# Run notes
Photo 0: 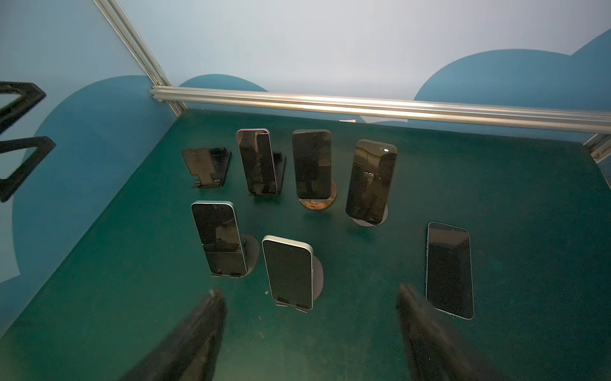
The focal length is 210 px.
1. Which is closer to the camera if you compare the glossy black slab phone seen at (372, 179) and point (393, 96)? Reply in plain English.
That would be the glossy black slab phone seen at (372, 179).
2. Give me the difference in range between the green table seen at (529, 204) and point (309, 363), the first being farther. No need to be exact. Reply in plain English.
About 96 millimeters further away.
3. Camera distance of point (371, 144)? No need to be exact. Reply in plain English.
Approximately 369 millimeters.
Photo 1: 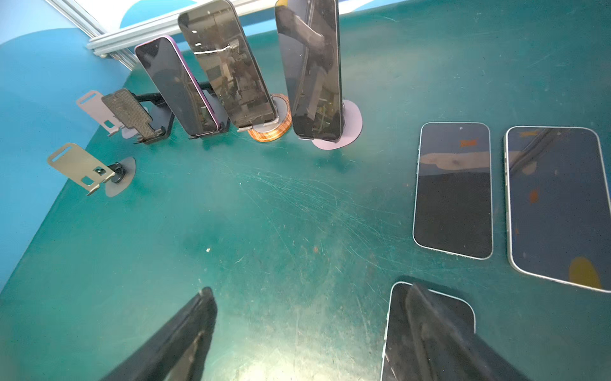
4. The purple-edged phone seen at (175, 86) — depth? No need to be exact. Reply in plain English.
347 millimeters or so.
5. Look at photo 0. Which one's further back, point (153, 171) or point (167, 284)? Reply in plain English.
Point (153, 171), by depth.
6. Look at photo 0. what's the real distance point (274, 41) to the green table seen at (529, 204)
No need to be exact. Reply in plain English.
About 651 millimeters apart.
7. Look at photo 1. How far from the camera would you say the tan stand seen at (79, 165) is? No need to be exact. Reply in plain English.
The camera is 388 millimeters from the tan stand seen at (79, 165).
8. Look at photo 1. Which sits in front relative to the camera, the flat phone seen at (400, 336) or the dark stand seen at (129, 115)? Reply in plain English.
The flat phone sits closer.
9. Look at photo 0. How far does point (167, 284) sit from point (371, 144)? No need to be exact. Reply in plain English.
They're about 474 millimeters apart.
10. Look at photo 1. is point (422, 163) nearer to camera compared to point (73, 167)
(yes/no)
Yes
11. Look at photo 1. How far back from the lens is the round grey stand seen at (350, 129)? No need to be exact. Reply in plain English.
Maybe 321 millimeters.
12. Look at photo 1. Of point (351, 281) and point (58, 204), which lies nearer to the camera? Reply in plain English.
Pretty sure it's point (351, 281).
